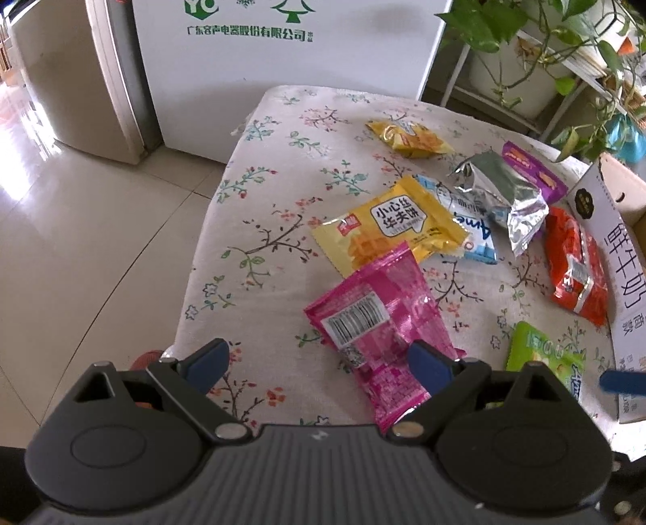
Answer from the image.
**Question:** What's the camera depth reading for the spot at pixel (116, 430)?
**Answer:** roughly 50 millimetres

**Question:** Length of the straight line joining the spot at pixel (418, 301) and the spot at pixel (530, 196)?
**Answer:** roughly 141 millimetres

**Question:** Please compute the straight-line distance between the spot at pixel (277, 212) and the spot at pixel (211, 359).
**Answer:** roughly 124 millimetres

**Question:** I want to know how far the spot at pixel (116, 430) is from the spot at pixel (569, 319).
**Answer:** roughly 298 millimetres

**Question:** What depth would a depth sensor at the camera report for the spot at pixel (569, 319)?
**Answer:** roughly 191 millimetres

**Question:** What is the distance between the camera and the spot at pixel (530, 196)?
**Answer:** roughly 192 millimetres

